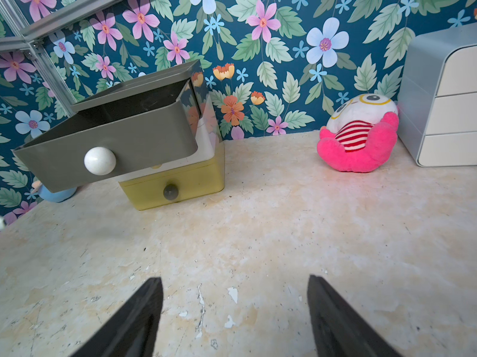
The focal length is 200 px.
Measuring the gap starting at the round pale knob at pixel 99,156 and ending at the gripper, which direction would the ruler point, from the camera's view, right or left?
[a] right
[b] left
[a] right
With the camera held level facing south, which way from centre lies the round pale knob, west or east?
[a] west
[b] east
[b] east
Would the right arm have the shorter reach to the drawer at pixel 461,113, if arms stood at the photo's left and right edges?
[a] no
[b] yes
[b] yes
